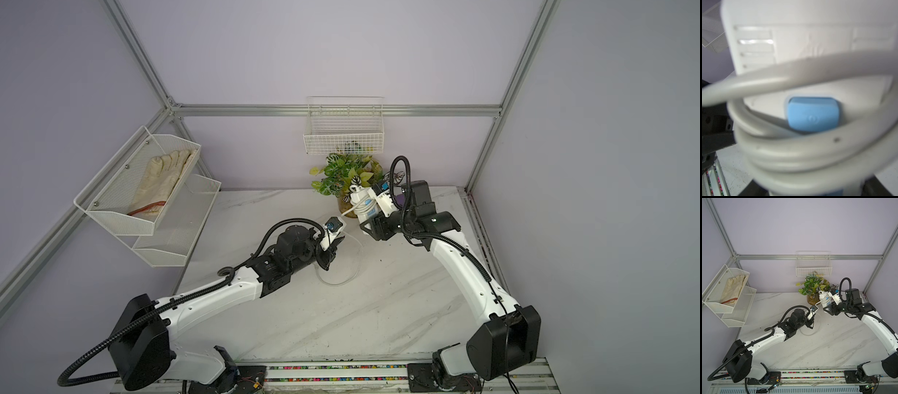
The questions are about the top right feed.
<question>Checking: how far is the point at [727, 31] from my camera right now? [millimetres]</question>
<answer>42 mm</answer>
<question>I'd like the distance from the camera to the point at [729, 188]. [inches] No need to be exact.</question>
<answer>15 in</answer>
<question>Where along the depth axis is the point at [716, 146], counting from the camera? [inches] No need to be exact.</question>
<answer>6 in</answer>
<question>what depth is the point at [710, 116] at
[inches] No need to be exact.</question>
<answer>6 in</answer>
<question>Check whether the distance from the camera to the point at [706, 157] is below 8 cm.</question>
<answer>no</answer>
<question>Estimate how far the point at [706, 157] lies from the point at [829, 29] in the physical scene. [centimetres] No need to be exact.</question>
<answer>19 cm</answer>
